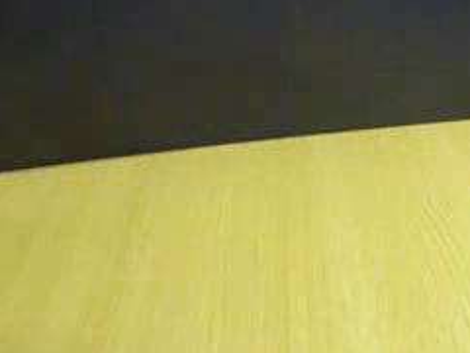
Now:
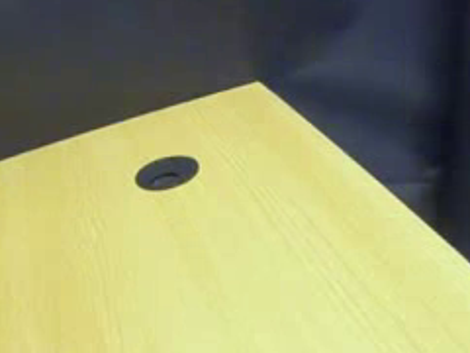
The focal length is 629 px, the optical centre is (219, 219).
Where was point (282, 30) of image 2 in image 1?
out of view
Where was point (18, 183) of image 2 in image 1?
[342, 166]
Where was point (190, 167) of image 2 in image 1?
out of view
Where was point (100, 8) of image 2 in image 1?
out of view
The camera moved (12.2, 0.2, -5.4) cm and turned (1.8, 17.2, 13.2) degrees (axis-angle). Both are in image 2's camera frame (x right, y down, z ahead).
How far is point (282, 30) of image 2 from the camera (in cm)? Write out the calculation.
Match in image 1: out of view, so can't triangulate
Depth by eye ~ 60.2 cm
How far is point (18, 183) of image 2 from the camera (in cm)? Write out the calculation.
Match in image 1: (342, 166)
Lens distortion: too large to triangulate
Depth by eye ~ 56.3 cm
